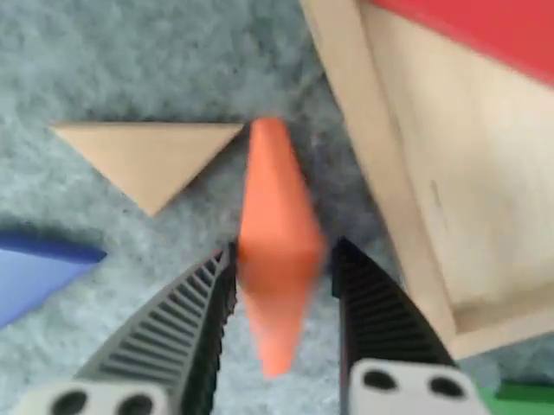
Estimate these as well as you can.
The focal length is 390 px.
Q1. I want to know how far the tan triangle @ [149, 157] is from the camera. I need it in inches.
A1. 4.0 in

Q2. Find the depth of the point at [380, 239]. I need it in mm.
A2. 119 mm

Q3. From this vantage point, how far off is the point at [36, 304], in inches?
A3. 4.8 in

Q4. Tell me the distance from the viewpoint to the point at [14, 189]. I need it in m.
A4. 0.114 m

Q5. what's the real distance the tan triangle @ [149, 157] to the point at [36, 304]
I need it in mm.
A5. 65 mm

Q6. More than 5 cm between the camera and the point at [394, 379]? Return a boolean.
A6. true

